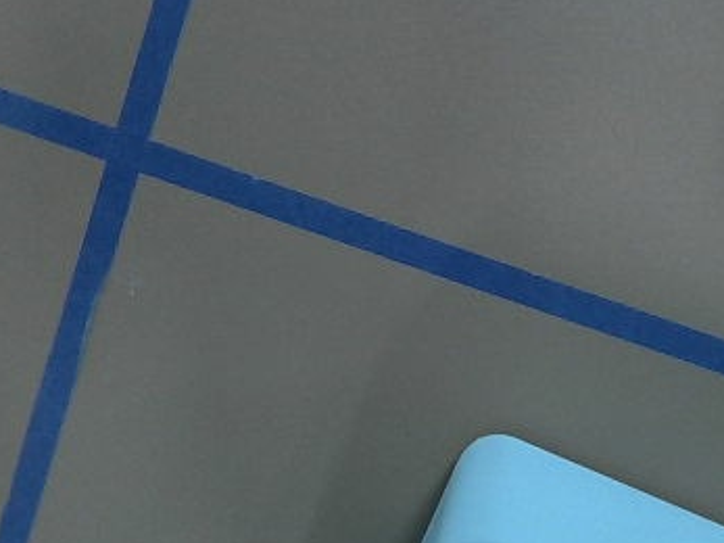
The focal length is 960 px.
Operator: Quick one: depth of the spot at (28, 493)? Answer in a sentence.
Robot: I'd estimate 33.6cm.
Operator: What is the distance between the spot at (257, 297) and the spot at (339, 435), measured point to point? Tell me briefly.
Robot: ~5.2cm
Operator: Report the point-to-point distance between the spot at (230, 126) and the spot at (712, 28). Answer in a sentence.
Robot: It comes to 15.1cm.
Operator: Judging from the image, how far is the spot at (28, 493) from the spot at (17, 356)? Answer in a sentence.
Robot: I'd say 4.6cm.
